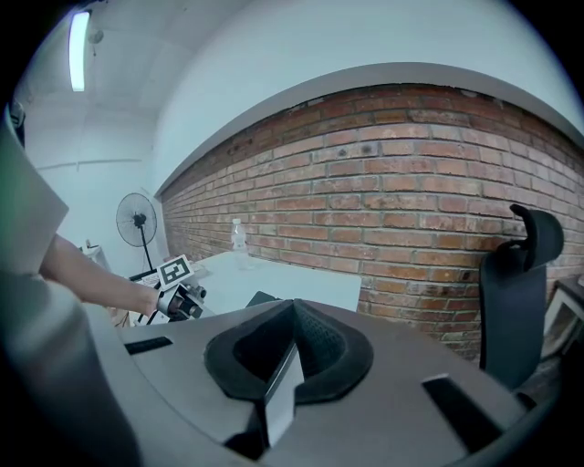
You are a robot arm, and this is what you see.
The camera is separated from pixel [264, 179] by 625 millimeters.
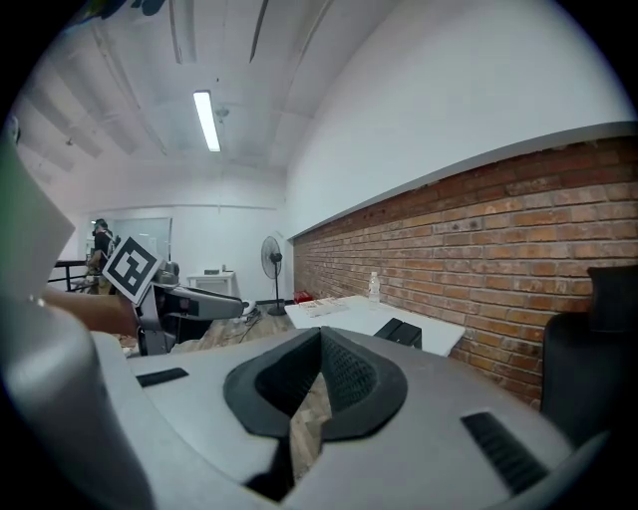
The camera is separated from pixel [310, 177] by 1836 millimeters.
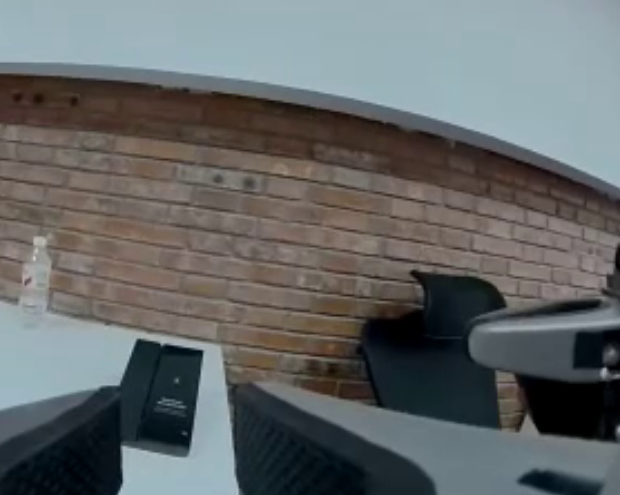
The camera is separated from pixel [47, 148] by 717 millimeters.
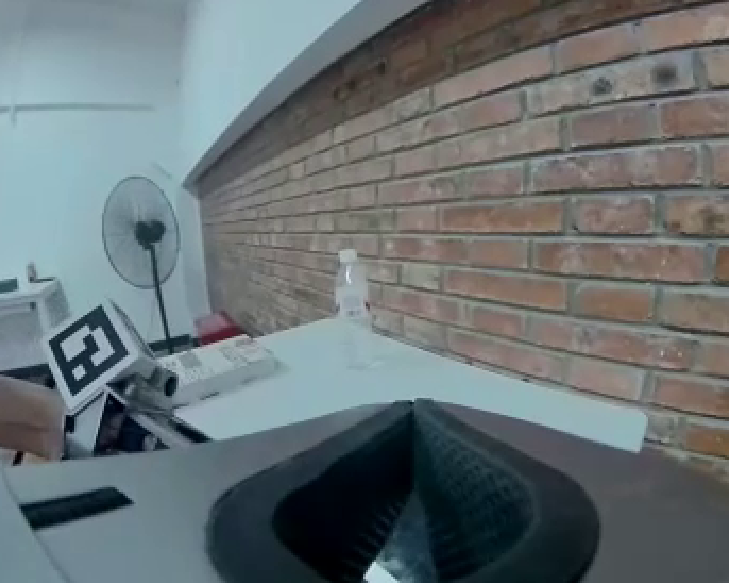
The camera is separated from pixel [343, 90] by 746 millimeters.
